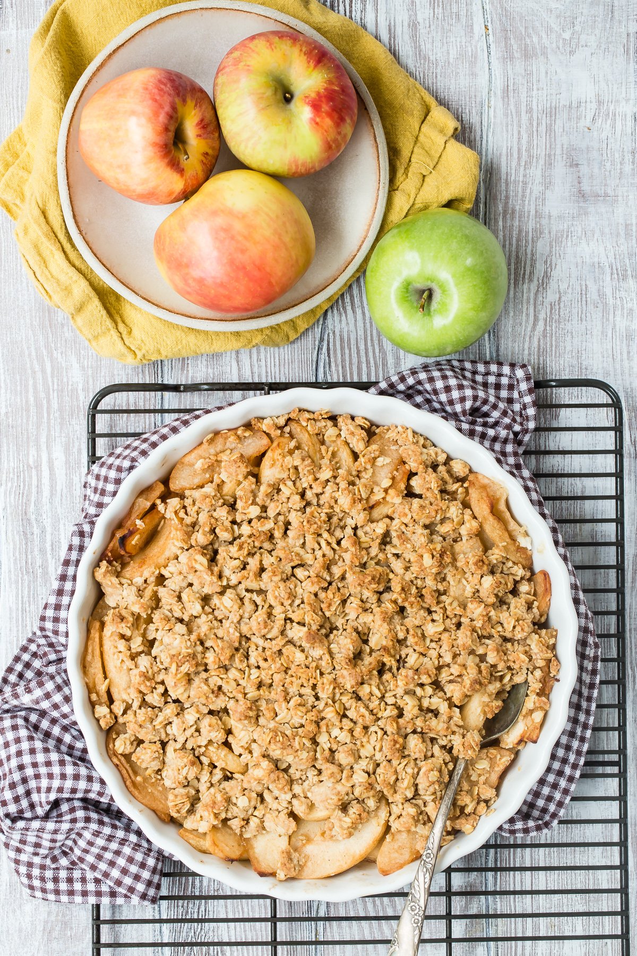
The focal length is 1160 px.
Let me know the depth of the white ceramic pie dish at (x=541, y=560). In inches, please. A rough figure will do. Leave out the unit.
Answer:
25
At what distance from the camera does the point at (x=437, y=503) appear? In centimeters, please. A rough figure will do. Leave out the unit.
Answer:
62
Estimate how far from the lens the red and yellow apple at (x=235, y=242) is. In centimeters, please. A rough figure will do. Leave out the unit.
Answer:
63
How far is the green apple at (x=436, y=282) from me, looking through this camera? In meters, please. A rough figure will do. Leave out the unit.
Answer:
0.65
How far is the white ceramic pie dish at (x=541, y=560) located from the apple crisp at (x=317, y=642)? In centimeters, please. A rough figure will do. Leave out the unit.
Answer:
13
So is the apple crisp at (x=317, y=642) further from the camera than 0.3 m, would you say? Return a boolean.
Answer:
True
